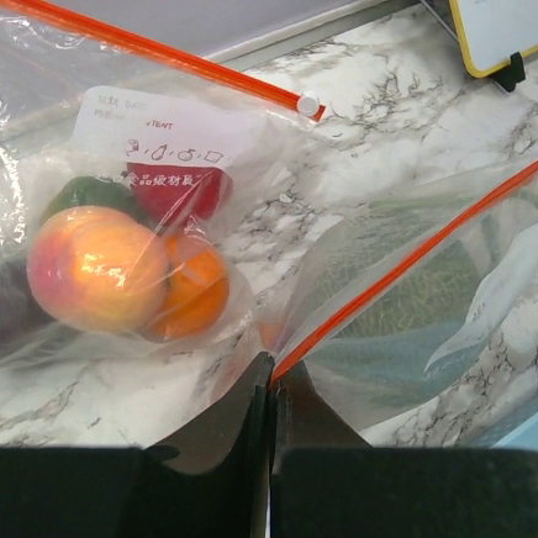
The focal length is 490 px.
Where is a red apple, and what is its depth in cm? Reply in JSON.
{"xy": [173, 194], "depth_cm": 29.0}
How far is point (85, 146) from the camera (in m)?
0.287
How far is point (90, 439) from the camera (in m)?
0.351
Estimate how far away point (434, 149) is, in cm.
50.8
